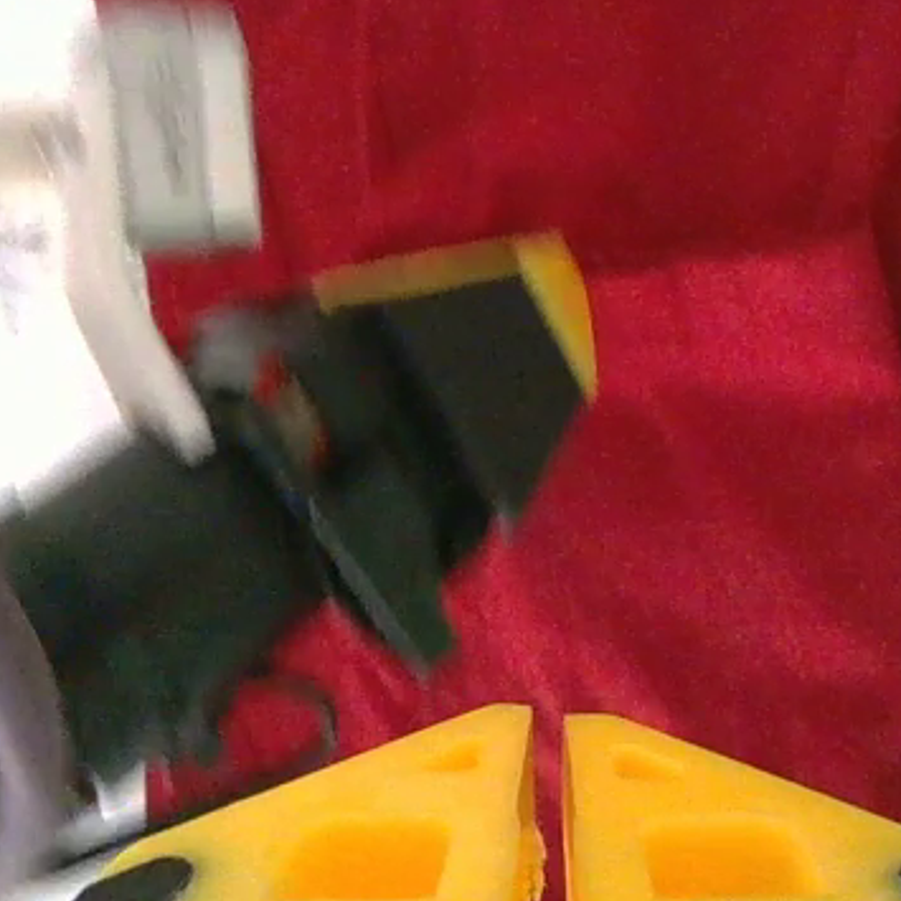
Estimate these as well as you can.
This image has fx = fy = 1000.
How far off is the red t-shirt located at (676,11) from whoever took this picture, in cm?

26.0

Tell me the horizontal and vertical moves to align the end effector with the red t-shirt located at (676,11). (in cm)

right 3.2, then up 4.9

